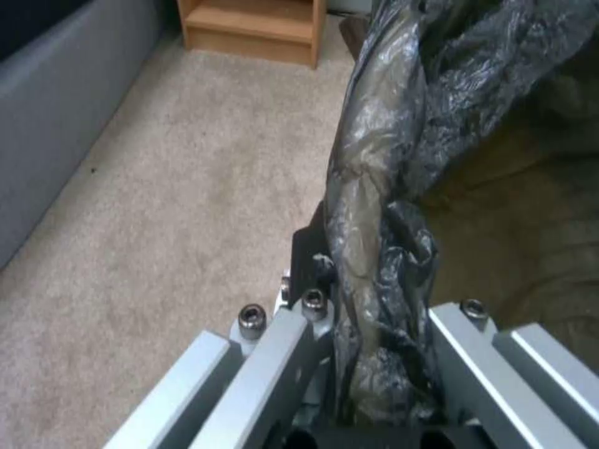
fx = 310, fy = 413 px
Judging by depth only, is the spot at pixel (14,406) nearer to the viewer than the spot at pixel (53,131)? Reply YES or NO.
Answer:
YES.
Along the viewing direction, how far away is the spot at pixel (211,42)? Give it in inches. Use a full sentence.
Answer:
The distance between the lens and the spot at pixel (211,42) is 34.7 inches.
When you look at this picture and think about how far things are from the camera, which would you say is nearer, the spot at pixel (285,21) or the spot at pixel (272,111)? Use a full sentence.
Answer:
Of the spot at pixel (272,111) and the spot at pixel (285,21), the one nearer the lens is the spot at pixel (272,111).
In this picture, how far from the camera is the spot at pixel (214,201)? Give it in inches. Use a full sentence.
Answer:
The distance between the lens and the spot at pixel (214,201) is 23.3 inches.
From where this photo was taken, how far away is the spot at pixel (271,154)? Give it in inches. Use a full sentence.
Answer:
From where the picture was taken, the spot at pixel (271,154) is about 26.4 inches away.
What distance separates the spot at pixel (53,131) from the spot at pixel (214,201)? Give it in inches. Use a full sentence.
Answer:
The spot at pixel (53,131) and the spot at pixel (214,201) sit about 11.7 inches from each other.
